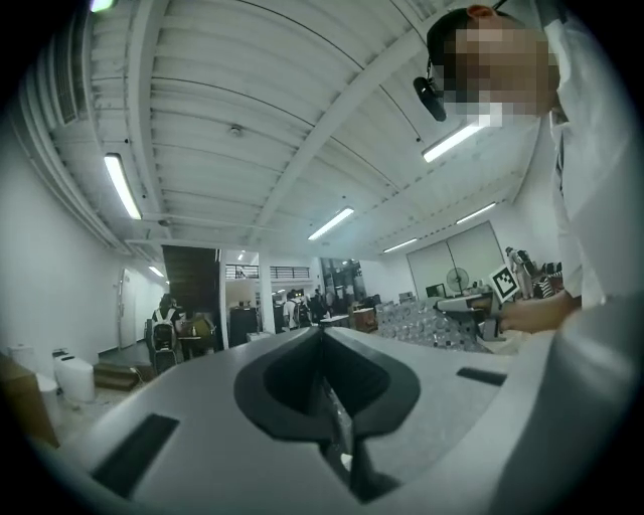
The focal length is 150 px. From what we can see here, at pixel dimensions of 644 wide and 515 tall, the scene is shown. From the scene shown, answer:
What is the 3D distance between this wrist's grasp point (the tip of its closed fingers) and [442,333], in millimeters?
315

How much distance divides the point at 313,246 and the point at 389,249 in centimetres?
256.7

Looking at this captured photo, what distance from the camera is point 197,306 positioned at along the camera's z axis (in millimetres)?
3009

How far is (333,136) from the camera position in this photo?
139.4 cm

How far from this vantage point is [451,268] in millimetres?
4423

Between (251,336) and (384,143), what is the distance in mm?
3539

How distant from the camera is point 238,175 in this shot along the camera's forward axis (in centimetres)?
165.8

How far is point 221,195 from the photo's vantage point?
189.8 centimetres

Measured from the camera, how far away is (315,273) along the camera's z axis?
609.5cm

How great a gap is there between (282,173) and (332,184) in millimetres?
756

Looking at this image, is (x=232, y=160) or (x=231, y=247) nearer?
(x=232, y=160)

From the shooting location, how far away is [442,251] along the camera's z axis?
15.499 ft

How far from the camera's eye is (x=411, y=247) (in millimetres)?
5443

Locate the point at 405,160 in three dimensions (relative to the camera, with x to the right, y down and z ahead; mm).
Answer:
(1203, -1320, 1763)

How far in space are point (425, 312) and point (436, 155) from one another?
1931mm

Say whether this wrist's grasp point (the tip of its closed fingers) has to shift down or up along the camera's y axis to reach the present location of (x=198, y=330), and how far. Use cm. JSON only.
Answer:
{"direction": "down", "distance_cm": 130.6}

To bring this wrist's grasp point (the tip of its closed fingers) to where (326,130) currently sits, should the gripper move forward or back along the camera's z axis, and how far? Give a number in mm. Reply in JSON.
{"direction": "forward", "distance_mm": 1059}

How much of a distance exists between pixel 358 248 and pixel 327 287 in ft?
6.841

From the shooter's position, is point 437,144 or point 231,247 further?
point 231,247

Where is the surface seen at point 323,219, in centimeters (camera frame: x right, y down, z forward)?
(8.4, -70.7, 305.8)

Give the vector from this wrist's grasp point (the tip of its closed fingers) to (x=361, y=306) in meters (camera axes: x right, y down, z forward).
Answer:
(1.711, 2.073, 5.734)

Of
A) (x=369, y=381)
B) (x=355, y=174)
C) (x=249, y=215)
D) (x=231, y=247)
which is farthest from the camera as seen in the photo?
(x=231, y=247)

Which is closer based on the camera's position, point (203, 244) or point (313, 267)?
point (203, 244)

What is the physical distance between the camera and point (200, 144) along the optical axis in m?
1.114

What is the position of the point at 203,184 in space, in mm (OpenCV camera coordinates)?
(-1528, -922, 1614)

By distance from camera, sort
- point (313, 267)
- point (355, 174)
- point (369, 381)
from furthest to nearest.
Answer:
point (313, 267) → point (355, 174) → point (369, 381)

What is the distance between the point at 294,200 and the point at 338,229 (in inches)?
60.64
